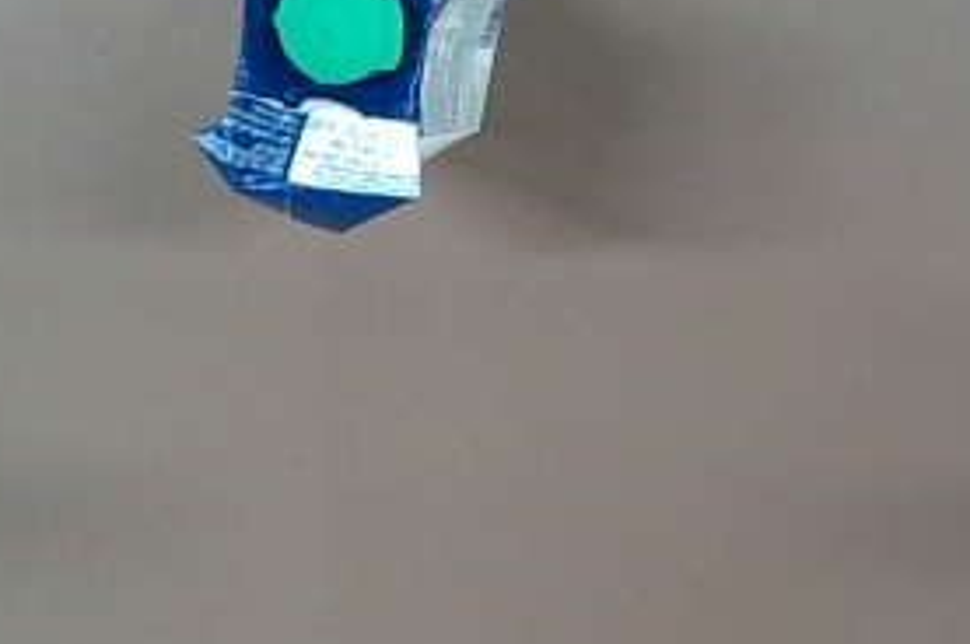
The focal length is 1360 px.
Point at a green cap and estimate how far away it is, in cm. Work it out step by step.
Location: (334, 12)
Edges: (277, 32), (401, 7)
Span in the image = √((401 − 277)² + (32 − 7)²) = 126 px
Actual span ≈ 3.4 cm
Distance from the camera = focal length × actual span / span in the image = 1360 × 3.4 / 126 = 36.7 cm
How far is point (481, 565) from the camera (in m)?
0.599
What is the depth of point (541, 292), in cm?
56.9
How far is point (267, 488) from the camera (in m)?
0.592
